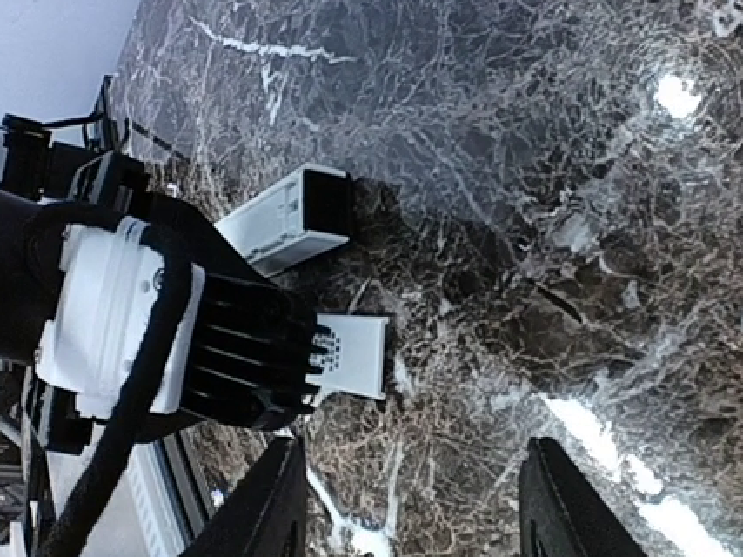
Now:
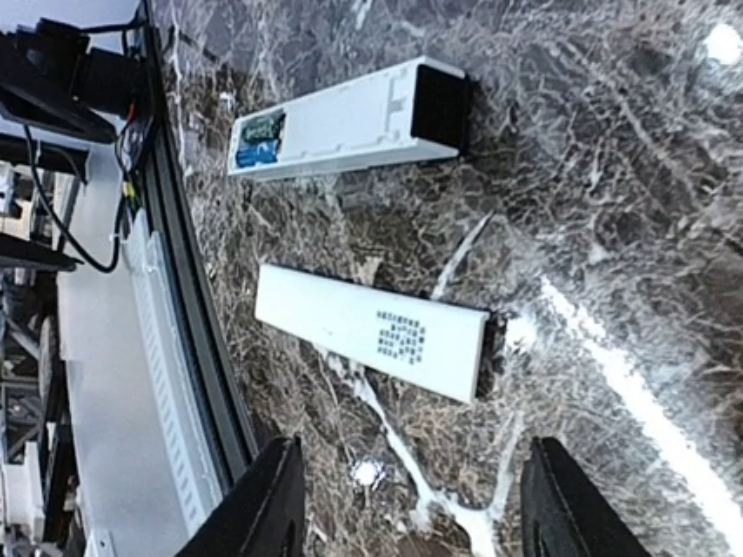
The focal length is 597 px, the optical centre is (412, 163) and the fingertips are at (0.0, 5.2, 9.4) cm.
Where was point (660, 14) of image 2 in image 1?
[487, 102]
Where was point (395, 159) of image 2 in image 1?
[295, 257]
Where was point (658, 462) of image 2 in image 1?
[503, 476]
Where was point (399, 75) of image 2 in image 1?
[293, 182]
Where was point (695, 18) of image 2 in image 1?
[512, 103]
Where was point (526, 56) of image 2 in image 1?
[391, 145]
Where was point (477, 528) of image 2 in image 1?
[377, 546]
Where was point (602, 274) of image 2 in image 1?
[450, 323]
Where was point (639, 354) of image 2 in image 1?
[480, 387]
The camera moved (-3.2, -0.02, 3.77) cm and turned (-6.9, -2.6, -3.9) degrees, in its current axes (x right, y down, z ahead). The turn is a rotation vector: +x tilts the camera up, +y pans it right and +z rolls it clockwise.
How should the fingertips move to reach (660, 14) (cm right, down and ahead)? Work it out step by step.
Same point in image 1: (487, 102)
Lens distortion: too large to triangulate
Estimated depth ≈ 14.8 cm
Right of the camera ≈ 6.7 cm
Down from the camera ≈ -4.0 cm
From the fingertips = (right, down, depth) - fingertips = (6.7, -4.0, 14.8) - (0.0, 5.2, 9.4) = (6.7, -9.2, 5.4) cm
Would closing now pinch that exact spot? no
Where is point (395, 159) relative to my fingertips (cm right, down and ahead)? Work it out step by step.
Same point in image 1: (295, 257)
Lens distortion: small
With the camera's turn undone = (295, 257) rotated by (6.9, 2.6, 3.9) degrees = (320, 177)
Parallax in x = 320 - 395 = -75 px
Pixels from centre = 320 - 412 = -92 px
Depth = (focal length × move right - pixels from centre × move ahead) / parallax = (597 × (-3.2) - (-92) × 3.77) / (-75) = (-1910.4 - (-346.84)) / (-75) = -1563.56 / (-75) = 20.8 cm
Right of the camera = (x - centre x) × depth / focal length = (395 - 412) × 20.8 / 597 = -0.6 cm
Down from the camera = (y - centre y) × depth / focal length = (159 - 163) × 20.8 / 597 = -0.1 cm
From the fingertips = (right, down, depth) - fingertips = (-0.6, -0.1, 20.8) - (0.0, 5.2, 9.4) = (-0.6, -5.3, 11.4) cm
Would closing now pinch that exact spot? no
